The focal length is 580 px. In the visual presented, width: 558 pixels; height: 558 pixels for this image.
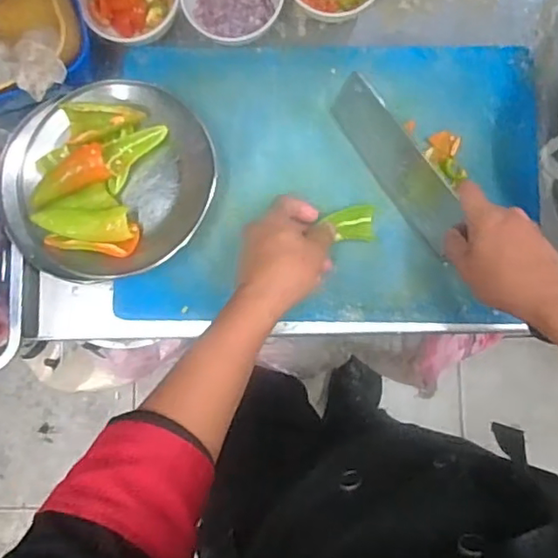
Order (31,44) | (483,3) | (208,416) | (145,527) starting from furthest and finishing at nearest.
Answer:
(483,3) → (31,44) → (208,416) → (145,527)

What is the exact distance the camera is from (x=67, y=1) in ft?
1.85

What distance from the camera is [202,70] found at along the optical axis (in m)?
0.61

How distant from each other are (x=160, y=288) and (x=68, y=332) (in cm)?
15.3

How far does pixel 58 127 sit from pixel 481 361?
111.4 cm

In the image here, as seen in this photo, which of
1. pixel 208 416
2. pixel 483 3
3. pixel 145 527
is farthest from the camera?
pixel 483 3

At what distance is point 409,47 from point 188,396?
1.432ft

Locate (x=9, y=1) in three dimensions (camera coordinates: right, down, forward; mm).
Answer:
(-281, -291, 597)

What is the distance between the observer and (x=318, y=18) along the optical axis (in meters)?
0.62

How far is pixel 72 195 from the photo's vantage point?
23.28 inches

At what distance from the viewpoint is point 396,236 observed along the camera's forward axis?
23.74 inches

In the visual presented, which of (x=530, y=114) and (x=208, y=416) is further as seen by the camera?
(x=530, y=114)

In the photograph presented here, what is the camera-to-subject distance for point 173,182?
1.987ft

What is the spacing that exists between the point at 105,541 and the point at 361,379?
1067 mm

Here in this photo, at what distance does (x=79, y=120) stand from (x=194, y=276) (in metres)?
0.20

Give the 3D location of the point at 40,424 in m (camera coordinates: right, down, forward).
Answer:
(-0.617, 0.374, 1.552)

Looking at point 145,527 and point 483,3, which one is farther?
point 483,3

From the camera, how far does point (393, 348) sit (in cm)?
86.3

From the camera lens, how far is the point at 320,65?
2.029 feet

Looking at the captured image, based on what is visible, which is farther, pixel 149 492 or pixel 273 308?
pixel 273 308

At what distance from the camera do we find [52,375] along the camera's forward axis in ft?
3.15

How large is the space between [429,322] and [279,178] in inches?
8.61

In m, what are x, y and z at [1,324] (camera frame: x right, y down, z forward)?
(-0.294, 0.046, 0.629)
